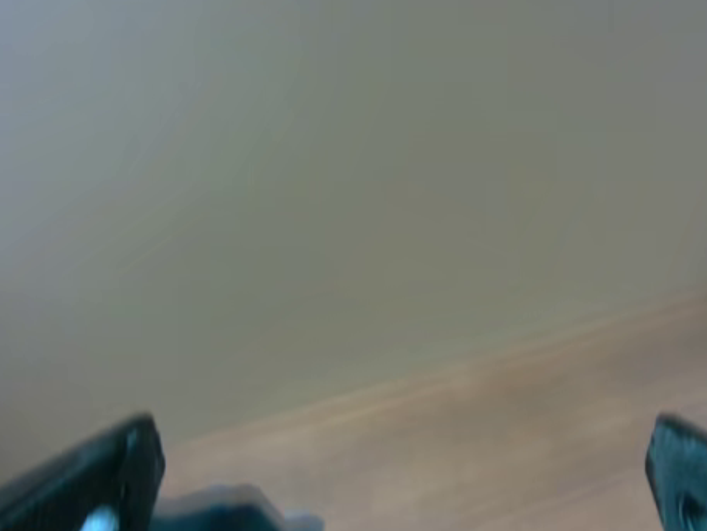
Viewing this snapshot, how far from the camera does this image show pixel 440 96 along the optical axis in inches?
20.01

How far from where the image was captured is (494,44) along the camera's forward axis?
0.487 m

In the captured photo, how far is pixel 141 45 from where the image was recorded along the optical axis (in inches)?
18.13

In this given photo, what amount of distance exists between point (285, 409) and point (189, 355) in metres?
0.149

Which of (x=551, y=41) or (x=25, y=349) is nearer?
(x=551, y=41)

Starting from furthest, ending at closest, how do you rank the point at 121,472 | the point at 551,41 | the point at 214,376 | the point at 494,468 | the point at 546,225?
the point at 214,376 > the point at 546,225 > the point at 494,468 > the point at 551,41 > the point at 121,472

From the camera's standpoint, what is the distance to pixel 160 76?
0.475 metres

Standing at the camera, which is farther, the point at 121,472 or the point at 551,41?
the point at 551,41

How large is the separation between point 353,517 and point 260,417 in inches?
7.87

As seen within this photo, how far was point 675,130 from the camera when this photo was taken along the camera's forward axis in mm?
554

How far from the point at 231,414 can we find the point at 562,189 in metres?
0.510

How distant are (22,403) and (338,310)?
0.385 m

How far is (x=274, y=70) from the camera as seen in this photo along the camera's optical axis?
1.579 ft

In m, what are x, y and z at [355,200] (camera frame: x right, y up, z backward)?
(0.003, 0.071, -0.554)

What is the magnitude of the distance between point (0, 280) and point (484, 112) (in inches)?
20.94

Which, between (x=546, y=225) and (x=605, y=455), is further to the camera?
(x=546, y=225)

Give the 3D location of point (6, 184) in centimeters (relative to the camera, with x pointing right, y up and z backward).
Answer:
(-32.4, 7.6, -50.8)

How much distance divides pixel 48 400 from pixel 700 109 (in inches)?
33.28

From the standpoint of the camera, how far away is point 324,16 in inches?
18.20

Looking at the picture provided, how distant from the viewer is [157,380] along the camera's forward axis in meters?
0.641

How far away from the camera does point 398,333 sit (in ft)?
2.138

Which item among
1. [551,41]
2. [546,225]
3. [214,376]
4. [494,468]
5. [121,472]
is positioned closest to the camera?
[121,472]

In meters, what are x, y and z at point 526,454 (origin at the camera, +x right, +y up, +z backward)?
(0.197, -0.215, -0.553)
